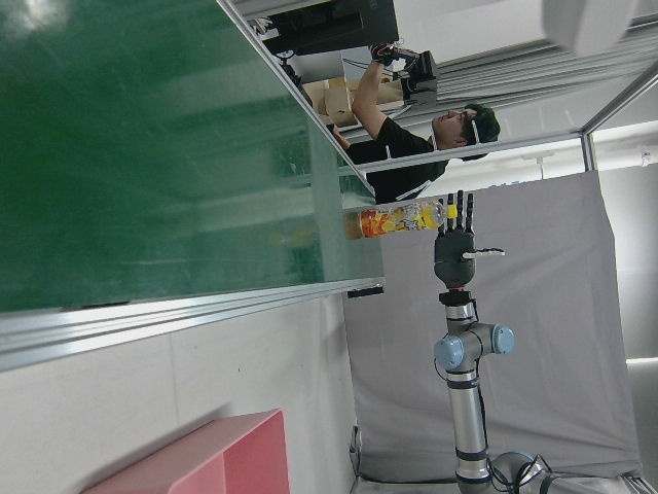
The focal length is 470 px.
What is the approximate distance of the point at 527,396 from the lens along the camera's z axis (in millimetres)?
1616

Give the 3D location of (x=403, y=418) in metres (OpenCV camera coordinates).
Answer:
(0.262, 0.618, 1.709)

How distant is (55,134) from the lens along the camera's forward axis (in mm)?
196

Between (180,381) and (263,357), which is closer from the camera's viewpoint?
(180,381)

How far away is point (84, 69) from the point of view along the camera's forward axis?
21.9 centimetres

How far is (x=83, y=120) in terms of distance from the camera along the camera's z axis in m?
0.215

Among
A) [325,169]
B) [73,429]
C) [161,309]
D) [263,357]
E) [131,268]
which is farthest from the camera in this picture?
[263,357]

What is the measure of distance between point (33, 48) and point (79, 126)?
0.112 ft

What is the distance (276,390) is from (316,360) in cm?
33.8

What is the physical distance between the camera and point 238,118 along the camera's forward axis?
414mm

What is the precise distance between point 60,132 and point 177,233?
0.096 m

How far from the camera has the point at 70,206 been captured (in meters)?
0.200

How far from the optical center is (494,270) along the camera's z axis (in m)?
1.654

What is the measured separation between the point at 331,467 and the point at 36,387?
3.523 ft

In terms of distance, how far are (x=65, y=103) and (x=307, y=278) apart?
16.17 inches

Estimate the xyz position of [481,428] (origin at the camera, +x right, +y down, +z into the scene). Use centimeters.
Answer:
(38.6, 46.5, 121.4)

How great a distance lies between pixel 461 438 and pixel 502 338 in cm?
28.0

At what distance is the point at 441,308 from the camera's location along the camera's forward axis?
169.0cm

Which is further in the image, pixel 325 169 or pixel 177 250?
pixel 325 169

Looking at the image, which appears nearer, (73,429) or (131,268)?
(131,268)

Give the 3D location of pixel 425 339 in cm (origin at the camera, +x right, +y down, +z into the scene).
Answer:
(33.8, 33.1, 170.0)

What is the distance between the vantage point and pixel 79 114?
0.212 metres

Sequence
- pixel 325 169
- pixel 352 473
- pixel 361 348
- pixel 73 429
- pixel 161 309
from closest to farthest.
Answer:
pixel 161 309 → pixel 73 429 → pixel 325 169 → pixel 352 473 → pixel 361 348
